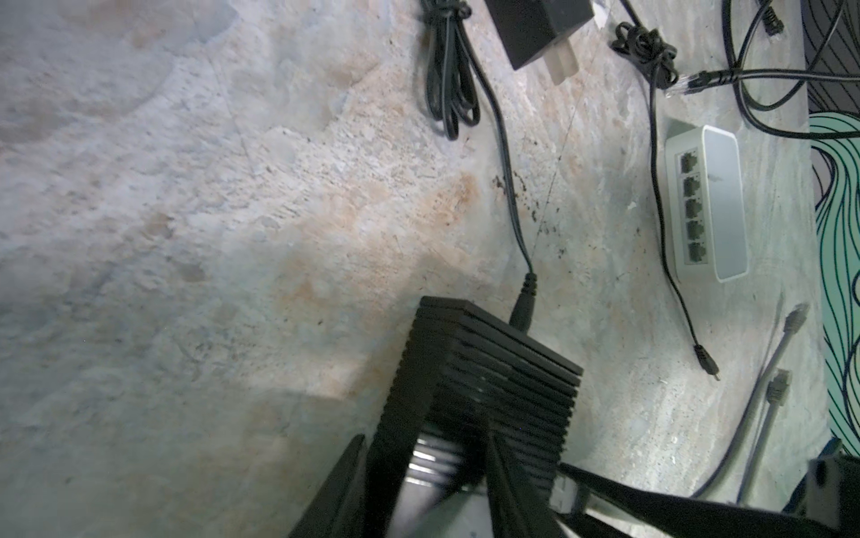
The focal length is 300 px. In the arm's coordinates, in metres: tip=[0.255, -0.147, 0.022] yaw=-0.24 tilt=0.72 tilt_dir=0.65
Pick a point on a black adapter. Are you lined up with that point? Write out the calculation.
Black adapter: pixel (536, 28)
Spot straight below the gripper: (421, 451)
Error right in the picture ≈ 0.056 m
Error up in the picture ≈ 0.154 m
Picture right, in the arm's axes = (cos(yaw), sin(yaw)) = (cos(-0.24), sin(-0.24)) = (0.971, -0.238)
Picture up, in the arm's axes = (-sin(yaw), cos(yaw)) = (0.238, 0.971)
Move = error right × picture right + error up × picture up = 0.056 × (0.971, -0.238) + 0.154 × (0.238, 0.971) = (0.091, 0.136) m
New position = tip + move = (0.255, -0.147) + (0.091, 0.136) = (0.346, -0.011) m
Length of the move = √(0.091² + 0.136²) = 0.164 m
Lined up (within 0.02 m)? 0.164 ≥ 0.02, so no
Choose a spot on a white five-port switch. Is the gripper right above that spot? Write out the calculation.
White five-port switch: pixel (706, 205)
Spot straight below the gripper: (421, 451)
Error right in the picture ≈ 0.222 m
Error up in the picture ≈ 0.105 m
Picture right, in the arm's axes = (cos(yaw), sin(yaw)) = (cos(-0.24), sin(-0.24)) = (0.971, -0.238)
Picture up, in the arm's axes = (-sin(yaw), cos(yaw)) = (0.238, 0.971)
Move = error right × picture right + error up × picture up = 0.222 × (0.971, -0.238) + 0.105 × (0.238, 0.971) = (0.241, 0.049) m
New position = tip + move = (0.255, -0.147) + (0.241, 0.049) = (0.496, -0.098) m
Length of the move = √(0.241² + 0.049²) = 0.246 m
Lined up (within 0.02 m)? 0.246 ≥ 0.02, so no
